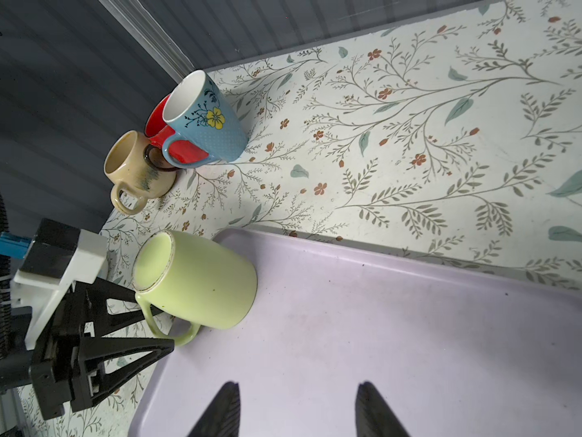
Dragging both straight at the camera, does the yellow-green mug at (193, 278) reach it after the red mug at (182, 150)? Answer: no
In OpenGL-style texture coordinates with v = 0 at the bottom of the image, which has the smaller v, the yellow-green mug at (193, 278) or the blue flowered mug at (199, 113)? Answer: the yellow-green mug
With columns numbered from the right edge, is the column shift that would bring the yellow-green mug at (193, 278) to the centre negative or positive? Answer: negative
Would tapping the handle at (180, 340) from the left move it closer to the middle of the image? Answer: yes
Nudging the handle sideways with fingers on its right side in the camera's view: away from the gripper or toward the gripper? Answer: away from the gripper
